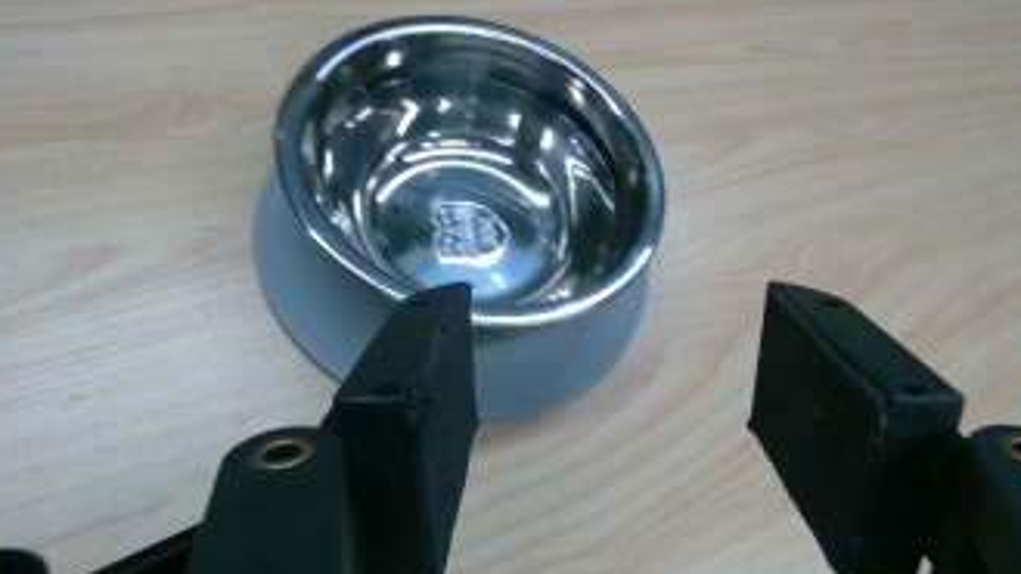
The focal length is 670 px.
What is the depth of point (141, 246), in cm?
24.1
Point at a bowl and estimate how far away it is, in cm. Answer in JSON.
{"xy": [470, 162], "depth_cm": 29.1}
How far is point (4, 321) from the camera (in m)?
0.218
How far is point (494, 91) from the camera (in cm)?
27.8
